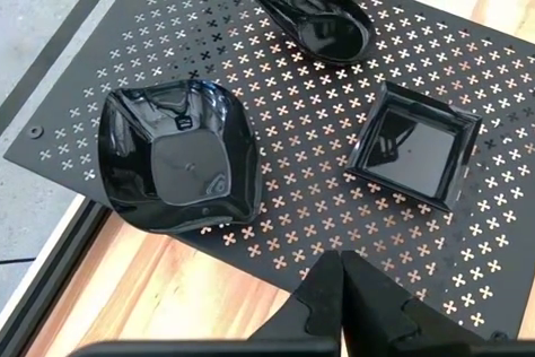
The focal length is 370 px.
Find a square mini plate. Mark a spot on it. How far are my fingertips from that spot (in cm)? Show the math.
Where the fingertips would meet: pixel (342, 270), depth ≈ 11.0 cm
Square mini plate: pixel (417, 137), depth ≈ 21.8 cm
Ahead = object depth − fingertip depth = 21.8 − 11.0 = 10.8 cm
Right of the fingertips ≈ 5.5 cm
Down from the fingertips ≈ -6.1 cm
Distance = √(ahead² + right² + down²) = √(10.8² + 5.5² + (-6.1)²) = 13.6 cm
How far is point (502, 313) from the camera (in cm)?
20.1
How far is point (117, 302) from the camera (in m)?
0.332
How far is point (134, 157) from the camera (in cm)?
20.7
